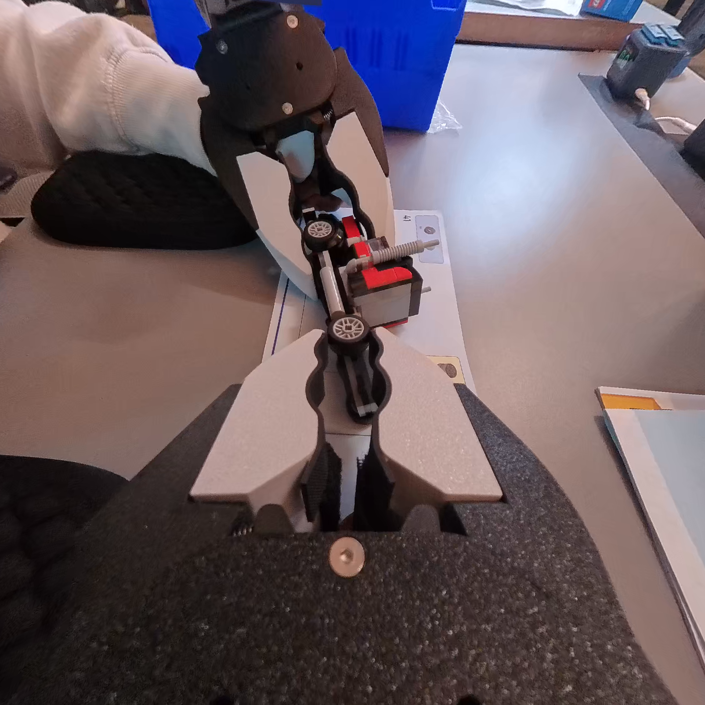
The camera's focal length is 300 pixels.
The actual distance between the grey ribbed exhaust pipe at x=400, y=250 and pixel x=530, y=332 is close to 107 mm.
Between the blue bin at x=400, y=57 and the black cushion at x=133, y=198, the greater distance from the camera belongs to the blue bin.
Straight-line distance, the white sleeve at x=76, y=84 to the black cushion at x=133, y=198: 84 mm.
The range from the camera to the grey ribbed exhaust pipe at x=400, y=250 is 163 mm.
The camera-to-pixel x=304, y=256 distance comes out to 184 mm.
